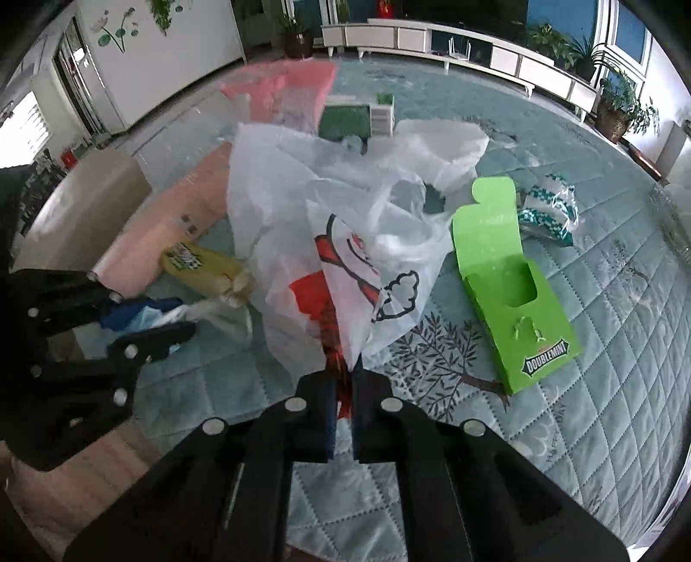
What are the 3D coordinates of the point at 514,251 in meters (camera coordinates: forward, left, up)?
(0.160, -0.120, 0.025)

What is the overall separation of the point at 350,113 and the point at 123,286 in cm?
24.8

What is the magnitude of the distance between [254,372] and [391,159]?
0.176 meters

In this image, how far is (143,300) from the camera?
0.427ft

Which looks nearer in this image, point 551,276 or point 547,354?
point 547,354

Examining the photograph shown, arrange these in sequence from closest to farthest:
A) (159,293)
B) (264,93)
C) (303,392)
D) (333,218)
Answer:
(303,392)
(333,218)
(264,93)
(159,293)

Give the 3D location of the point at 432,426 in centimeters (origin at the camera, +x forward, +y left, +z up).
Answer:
(6.8, -2.5, -4.1)

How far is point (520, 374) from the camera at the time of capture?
4.65 inches

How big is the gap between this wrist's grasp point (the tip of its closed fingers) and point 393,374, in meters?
0.028

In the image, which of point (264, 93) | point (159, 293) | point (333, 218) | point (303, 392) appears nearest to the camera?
point (303, 392)

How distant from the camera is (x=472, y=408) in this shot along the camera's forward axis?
12.3 centimetres

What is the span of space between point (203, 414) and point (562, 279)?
0.268 metres

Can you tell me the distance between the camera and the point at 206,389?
139 mm

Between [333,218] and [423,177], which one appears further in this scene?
[423,177]

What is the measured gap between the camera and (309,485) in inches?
4.35

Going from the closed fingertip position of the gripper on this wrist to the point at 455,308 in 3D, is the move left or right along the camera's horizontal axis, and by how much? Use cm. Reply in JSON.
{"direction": "right", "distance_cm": 6.6}

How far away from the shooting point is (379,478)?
0.362 feet

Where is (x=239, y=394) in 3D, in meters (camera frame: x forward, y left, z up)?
(0.137, 0.062, -0.063)

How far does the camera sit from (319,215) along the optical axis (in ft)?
0.380

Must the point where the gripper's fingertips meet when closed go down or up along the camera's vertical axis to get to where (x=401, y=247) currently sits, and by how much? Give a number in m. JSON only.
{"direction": "up", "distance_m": 0.056}

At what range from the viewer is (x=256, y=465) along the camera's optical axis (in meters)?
0.052

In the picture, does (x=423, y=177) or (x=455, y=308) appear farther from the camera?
(x=423, y=177)

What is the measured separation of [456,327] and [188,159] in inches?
13.97

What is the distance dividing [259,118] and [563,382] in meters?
0.277

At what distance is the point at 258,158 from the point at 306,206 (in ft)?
0.122

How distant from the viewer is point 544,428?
0.356 ft

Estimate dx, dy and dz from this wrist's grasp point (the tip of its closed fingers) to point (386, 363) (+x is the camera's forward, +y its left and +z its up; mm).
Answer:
(12, -21, -6)
